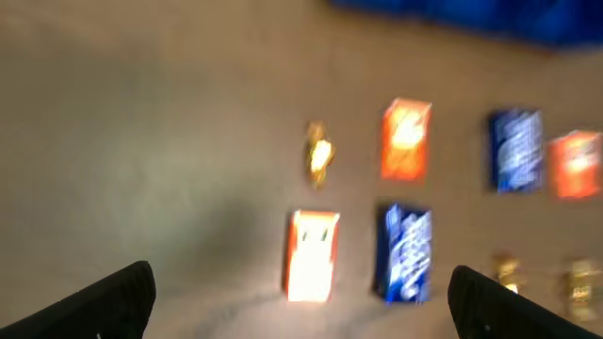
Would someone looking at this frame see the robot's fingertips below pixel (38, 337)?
No.
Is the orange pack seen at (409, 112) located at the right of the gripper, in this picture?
yes
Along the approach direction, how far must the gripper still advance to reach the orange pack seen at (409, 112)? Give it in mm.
Something like 228 mm.
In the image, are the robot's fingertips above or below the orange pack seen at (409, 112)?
The robot's fingertips appear below the orange pack seen at (409, 112) in the image.
